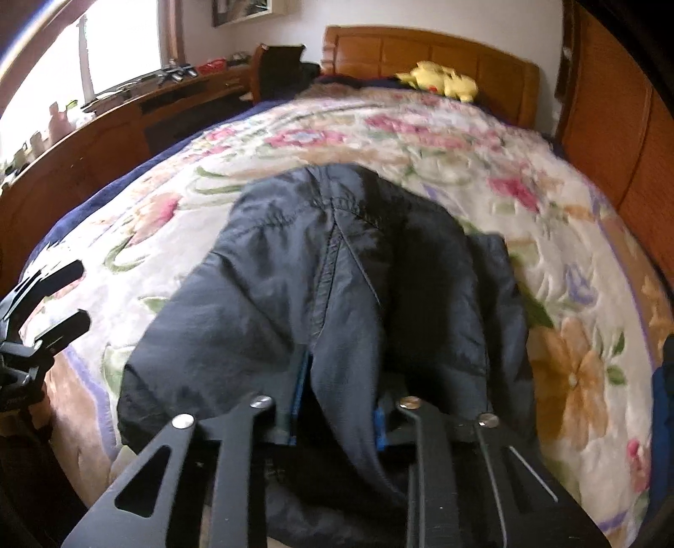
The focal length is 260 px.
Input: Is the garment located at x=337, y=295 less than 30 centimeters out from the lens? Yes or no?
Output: Yes.
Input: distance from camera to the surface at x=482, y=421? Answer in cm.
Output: About 6 centimeters.
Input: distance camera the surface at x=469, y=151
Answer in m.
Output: About 0.56 meters.
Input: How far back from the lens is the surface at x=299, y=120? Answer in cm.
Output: About 70 centimeters.
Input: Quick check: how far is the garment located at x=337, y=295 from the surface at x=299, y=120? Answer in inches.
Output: About 31 inches.
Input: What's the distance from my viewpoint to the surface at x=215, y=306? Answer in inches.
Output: About 6 inches.
